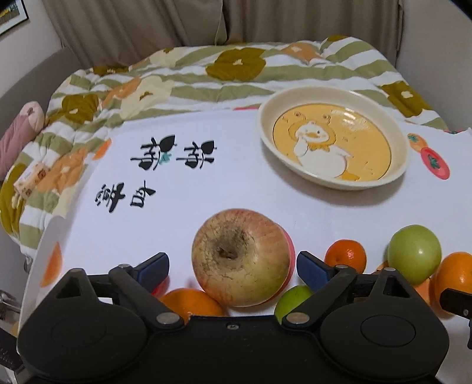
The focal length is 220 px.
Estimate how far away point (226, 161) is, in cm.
26.3
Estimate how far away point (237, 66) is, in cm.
75.5
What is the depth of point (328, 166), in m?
0.229
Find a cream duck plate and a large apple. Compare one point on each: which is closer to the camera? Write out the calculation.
Cream duck plate: pixel (338, 139), depth ≈ 25.1 cm
Large apple: pixel (239, 250), depth ≈ 13.9 cm
Depths: 13.9 < 25.1
Closer: large apple
